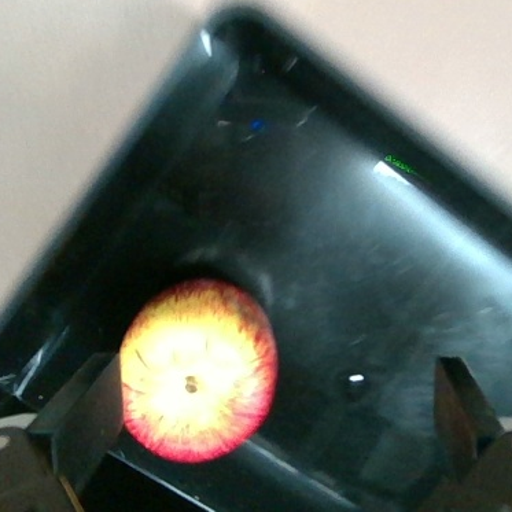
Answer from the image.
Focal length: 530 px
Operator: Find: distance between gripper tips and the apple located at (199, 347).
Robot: 6.7cm
